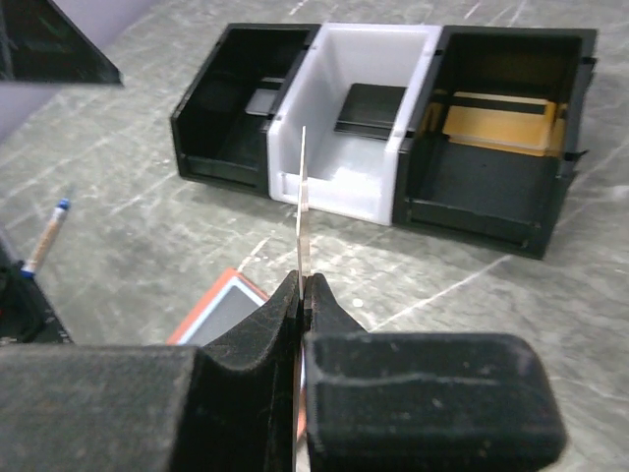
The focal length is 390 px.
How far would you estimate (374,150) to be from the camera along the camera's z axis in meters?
0.400

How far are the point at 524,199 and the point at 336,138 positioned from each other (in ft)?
0.645

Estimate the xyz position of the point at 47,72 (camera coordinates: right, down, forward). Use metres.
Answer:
(-0.190, -0.111, 0.264)

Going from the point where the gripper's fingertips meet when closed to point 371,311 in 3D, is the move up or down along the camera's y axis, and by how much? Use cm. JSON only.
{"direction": "down", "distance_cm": 5.0}

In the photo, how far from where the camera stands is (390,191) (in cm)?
31.8

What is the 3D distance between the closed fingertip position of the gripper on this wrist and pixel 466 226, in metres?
0.199

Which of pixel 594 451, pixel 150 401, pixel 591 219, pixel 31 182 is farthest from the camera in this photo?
pixel 31 182

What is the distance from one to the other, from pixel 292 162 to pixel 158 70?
13.44 inches

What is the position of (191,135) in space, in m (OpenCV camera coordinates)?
(-0.140, -0.105, 0.413)

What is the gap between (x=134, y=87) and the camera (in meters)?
0.573

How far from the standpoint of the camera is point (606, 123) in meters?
0.346

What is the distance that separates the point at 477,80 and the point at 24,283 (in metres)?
0.555

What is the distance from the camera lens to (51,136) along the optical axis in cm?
58.0

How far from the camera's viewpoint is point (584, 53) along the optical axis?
292 millimetres

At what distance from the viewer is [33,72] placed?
25.8 centimetres

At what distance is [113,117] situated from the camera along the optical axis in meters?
0.555

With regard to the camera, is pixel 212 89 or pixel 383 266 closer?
pixel 383 266

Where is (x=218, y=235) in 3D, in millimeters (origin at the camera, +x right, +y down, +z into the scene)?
(-110, 2, 413)

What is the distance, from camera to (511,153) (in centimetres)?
35.5

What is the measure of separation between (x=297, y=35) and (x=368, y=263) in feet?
0.827

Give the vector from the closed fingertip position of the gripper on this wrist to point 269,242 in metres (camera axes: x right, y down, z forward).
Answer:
(-0.050, -0.008, 0.242)

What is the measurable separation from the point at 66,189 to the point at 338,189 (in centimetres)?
40.0

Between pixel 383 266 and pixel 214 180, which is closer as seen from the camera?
pixel 383 266

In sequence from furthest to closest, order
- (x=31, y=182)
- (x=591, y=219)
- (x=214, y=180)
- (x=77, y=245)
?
(x=31, y=182), (x=77, y=245), (x=214, y=180), (x=591, y=219)

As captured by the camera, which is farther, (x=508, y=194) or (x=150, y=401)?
(x=508, y=194)

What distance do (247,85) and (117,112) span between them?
0.221m

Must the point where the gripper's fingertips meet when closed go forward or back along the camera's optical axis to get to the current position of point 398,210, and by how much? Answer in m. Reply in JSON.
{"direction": "forward", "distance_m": 0.174}
